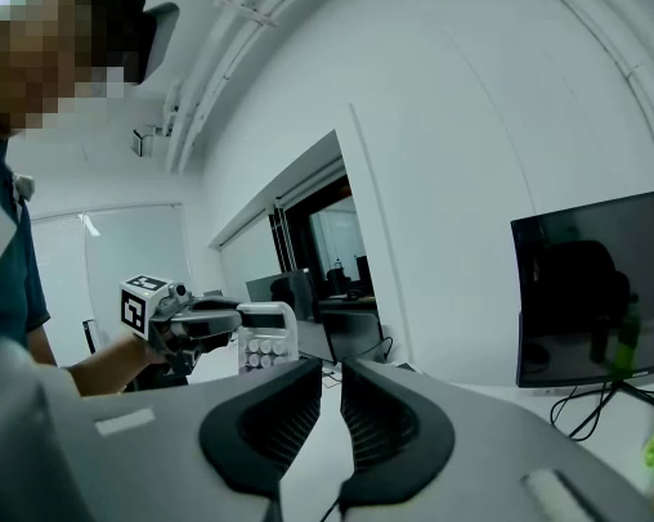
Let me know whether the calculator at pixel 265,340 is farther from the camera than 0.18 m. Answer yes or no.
Yes
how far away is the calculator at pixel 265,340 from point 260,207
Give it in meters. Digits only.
1.462
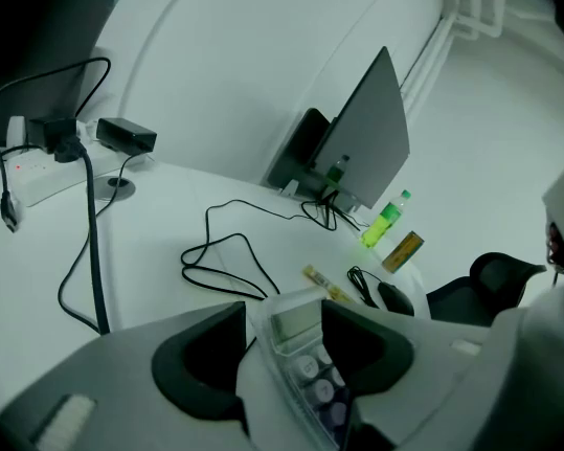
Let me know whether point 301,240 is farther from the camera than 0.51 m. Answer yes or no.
No
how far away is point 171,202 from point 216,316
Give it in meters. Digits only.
0.199
